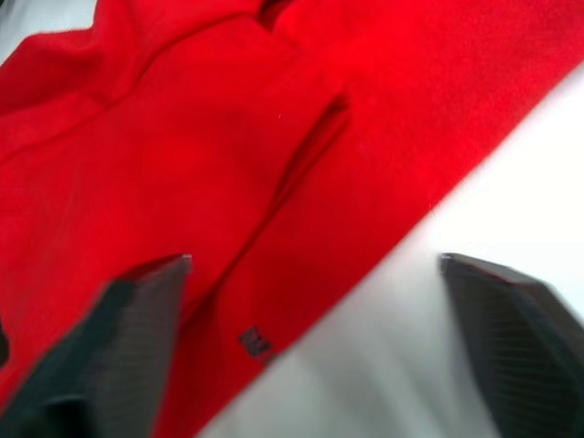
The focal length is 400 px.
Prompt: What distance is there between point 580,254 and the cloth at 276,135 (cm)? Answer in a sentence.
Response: My estimate is 8.0 centimetres.

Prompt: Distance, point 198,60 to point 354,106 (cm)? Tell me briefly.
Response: Close to 5.8 centimetres.

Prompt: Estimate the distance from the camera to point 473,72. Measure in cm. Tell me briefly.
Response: Roughly 10.5 centimetres from the viewpoint.

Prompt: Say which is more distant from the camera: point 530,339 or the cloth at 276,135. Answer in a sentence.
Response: That's the cloth at 276,135.

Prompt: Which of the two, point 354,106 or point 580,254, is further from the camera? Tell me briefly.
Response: Probably point 354,106.

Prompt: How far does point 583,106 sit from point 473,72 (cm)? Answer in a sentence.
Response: They're about 2.7 centimetres apart.

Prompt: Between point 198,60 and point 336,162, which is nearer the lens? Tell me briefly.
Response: Point 336,162.

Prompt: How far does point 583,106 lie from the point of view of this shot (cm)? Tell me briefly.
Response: Depth: 9.4 centimetres.

